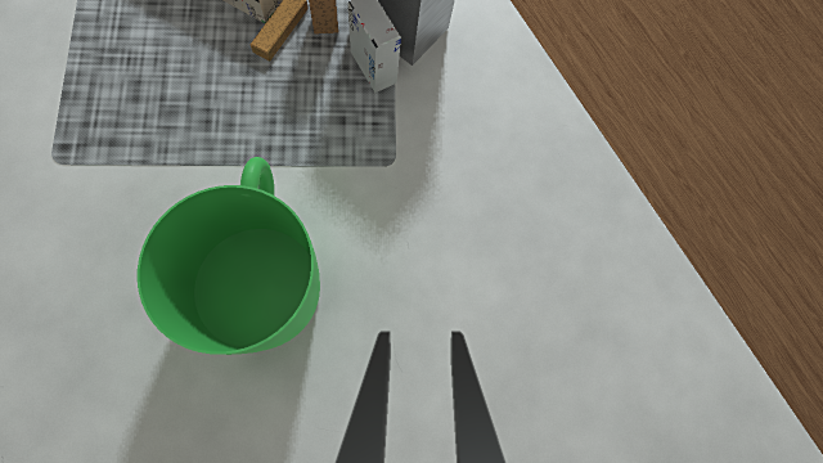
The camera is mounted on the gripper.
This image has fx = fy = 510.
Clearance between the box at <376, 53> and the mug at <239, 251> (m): 0.101
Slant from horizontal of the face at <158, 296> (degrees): 88
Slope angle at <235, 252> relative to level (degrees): 0
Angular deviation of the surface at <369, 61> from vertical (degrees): 0
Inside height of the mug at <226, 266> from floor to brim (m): 0.072
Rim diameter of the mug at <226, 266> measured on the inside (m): 0.086
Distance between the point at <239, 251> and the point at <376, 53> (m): 0.158
